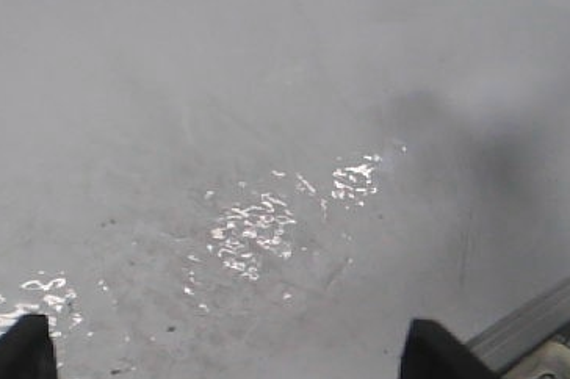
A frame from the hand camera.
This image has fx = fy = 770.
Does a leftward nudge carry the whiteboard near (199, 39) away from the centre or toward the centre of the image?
away from the centre
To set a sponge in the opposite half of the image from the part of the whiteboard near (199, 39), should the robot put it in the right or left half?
right
